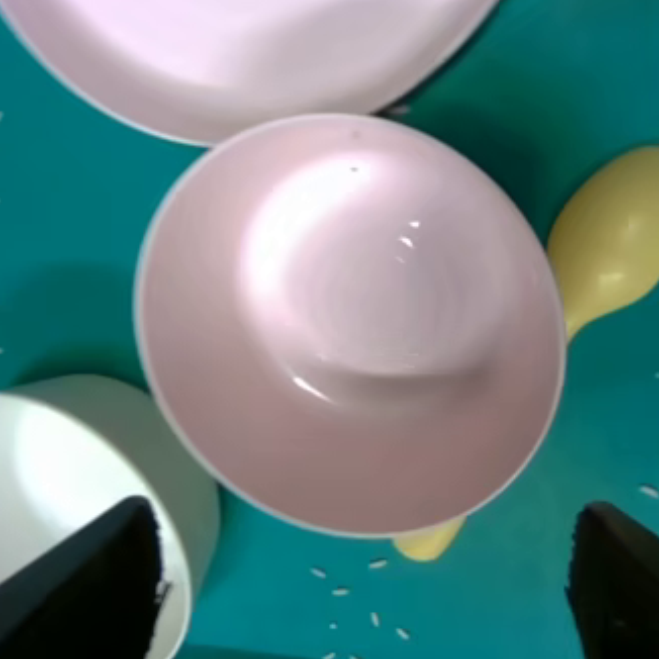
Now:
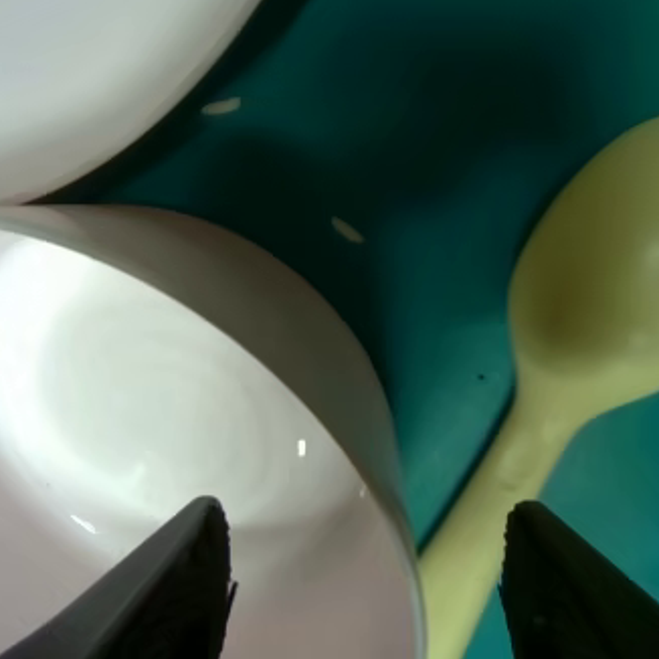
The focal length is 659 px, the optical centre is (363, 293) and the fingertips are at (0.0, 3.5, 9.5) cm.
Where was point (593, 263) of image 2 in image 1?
[599, 225]
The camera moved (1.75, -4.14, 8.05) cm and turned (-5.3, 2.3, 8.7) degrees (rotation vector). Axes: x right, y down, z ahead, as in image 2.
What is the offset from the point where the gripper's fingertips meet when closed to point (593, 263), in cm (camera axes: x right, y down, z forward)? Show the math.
Match in image 1: (599, 225)
Lens distortion: small
Corrected for the turn = (599, 225) rotated by (5.3, -2.3, -8.7) degrees = (556, 131)
Parallax in y = 131 - 263 = -132 px
Pixels from centre = 131 - 293 = -162 px
Depth = (focal length × move down - pixels from centre × move ahead) / parallax = (659 × (-4.14) - (-162) × 8.05) / (-132) = (-2728.26 - (-1304.1)) / (-132) = -1424.16 / (-132) = 10.8 cm
Right of the camera = (x - centre x) × depth / focal length = (593 - 363) × 10.8 / 659 = 3.8 cm
Down from the camera = (y - centre y) × depth / focal length = (263 - 293) × 10.8 / 659 = -0.5 cm
From the fingertips = (right, down, depth) - fingertips = (3.8, -0.5, 10.8) - (0.0, 3.5, 9.5) = (3.8, -4.0, 1.3) cm
Between the fingers? no
